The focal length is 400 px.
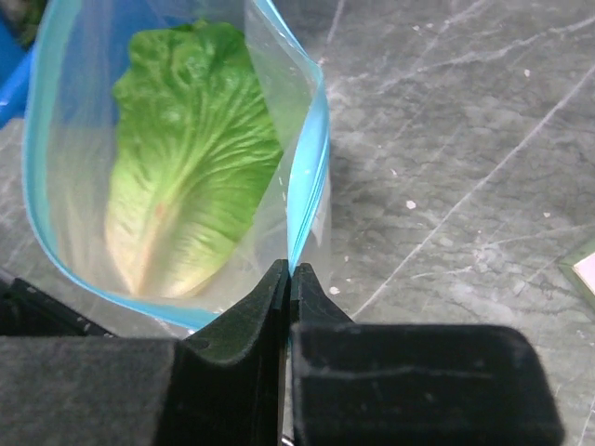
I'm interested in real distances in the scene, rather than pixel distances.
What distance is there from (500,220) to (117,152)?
0.871 feet

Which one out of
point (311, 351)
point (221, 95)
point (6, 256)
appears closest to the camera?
point (311, 351)

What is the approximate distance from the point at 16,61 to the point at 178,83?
0.983ft

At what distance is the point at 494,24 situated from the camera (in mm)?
306

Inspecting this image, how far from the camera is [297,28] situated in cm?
35.8

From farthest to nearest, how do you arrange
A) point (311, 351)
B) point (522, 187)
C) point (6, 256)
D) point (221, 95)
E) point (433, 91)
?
point (6, 256)
point (433, 91)
point (522, 187)
point (221, 95)
point (311, 351)

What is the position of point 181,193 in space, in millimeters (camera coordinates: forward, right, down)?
(212, -60, -15)

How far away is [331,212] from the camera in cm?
34.1

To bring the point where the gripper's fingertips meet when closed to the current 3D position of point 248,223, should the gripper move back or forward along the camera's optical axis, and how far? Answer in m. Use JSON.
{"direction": "forward", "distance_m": 0.069}

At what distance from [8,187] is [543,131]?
1.779 feet

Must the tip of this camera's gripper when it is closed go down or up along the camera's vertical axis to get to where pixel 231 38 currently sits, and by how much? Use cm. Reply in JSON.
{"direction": "up", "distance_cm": 11.3}

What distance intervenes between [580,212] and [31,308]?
1.710ft

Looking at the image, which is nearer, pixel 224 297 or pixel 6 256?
pixel 224 297

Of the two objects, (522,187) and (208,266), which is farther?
(522,187)

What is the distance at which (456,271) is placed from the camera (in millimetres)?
308

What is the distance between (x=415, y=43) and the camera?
0.325 meters

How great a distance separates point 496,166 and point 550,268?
3.32 inches

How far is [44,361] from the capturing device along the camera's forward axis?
0.033m

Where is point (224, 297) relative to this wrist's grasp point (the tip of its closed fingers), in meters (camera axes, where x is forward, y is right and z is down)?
(0.061, -0.036, 0.021)

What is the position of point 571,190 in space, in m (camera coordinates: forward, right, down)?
(0.284, 0.198, -0.024)

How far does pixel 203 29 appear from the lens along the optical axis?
208mm

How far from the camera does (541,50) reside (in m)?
0.294

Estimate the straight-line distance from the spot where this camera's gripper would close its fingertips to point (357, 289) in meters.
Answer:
0.193

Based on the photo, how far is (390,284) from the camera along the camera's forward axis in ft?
1.061

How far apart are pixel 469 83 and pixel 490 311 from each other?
0.177 metres

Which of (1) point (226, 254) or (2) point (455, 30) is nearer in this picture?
(1) point (226, 254)

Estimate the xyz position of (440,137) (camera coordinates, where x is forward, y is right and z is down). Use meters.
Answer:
(0.315, 0.113, -0.068)
